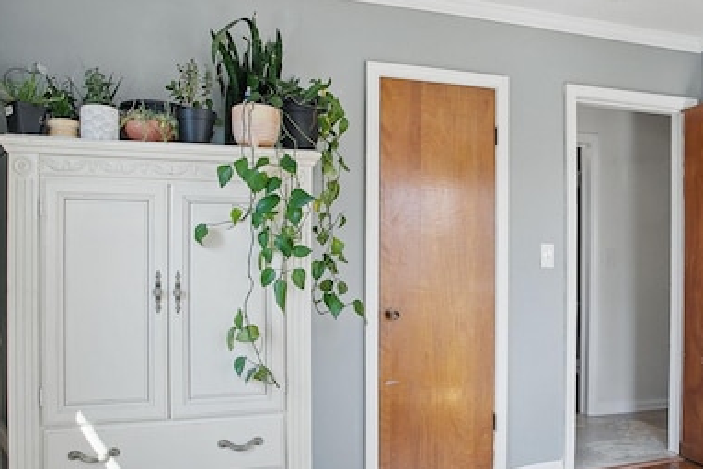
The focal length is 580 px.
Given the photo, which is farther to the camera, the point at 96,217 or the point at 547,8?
the point at 547,8

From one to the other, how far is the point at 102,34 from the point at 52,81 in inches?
11.2

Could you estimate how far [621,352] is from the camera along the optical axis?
4.17 m

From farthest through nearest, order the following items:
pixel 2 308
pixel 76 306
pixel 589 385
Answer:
pixel 589 385
pixel 2 308
pixel 76 306

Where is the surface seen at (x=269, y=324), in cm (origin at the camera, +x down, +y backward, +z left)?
(34, -218, 29)

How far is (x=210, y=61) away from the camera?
2.67 m

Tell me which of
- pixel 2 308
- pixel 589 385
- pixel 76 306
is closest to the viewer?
pixel 76 306

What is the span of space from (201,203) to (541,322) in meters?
1.82

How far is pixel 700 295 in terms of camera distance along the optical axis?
2.93m

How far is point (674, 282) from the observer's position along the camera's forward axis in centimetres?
314

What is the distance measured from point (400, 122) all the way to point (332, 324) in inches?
40.2

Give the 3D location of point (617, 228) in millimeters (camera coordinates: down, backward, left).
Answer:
(-44, -4209, -2062)

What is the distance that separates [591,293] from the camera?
13.6 feet

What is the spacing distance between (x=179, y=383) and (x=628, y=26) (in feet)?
9.37

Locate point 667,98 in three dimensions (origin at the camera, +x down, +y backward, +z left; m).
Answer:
(-0.79, -3.12, -1.82)

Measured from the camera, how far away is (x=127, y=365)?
211 centimetres

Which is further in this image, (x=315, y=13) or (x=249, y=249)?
(x=315, y=13)

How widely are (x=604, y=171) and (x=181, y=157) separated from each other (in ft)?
10.7

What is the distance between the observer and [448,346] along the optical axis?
2.81 meters

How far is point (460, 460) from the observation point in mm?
2805

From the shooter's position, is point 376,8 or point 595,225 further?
point 595,225

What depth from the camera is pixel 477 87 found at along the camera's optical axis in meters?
2.89

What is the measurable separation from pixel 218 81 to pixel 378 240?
0.98 meters
